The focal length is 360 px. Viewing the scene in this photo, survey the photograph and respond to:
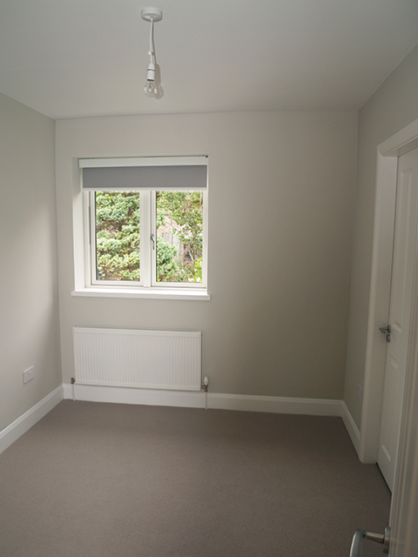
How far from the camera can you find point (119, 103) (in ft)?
9.15

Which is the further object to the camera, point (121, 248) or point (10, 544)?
point (121, 248)

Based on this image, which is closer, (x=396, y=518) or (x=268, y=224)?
(x=396, y=518)

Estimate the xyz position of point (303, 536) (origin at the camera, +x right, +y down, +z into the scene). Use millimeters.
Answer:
(507, 1386, 1925)

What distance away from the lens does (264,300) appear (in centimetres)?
316

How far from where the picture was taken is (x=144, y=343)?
10.7 ft

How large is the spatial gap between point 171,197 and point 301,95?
4.70 ft

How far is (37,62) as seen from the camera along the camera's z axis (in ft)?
6.88

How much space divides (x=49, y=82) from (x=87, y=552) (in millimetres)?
2790

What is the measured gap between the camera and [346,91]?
2.50m

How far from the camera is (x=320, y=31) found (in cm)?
175

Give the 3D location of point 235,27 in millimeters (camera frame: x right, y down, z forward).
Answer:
(127, -1199, 1710)

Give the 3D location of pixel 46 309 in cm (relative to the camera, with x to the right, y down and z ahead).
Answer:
(-145, 28, 321)

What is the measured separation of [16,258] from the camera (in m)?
2.77

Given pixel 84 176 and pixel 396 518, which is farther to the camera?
pixel 84 176

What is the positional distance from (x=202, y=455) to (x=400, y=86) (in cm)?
271

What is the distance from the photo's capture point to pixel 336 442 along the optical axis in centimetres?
279

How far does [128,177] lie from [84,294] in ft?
3.82

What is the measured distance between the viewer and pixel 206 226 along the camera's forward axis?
3.37 m

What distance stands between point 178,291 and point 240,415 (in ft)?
4.10

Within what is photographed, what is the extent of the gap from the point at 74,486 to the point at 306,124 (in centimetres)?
315

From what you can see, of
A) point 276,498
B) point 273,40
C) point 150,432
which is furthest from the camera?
point 150,432

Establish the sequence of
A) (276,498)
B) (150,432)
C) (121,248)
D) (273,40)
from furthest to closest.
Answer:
(121,248)
(150,432)
(276,498)
(273,40)
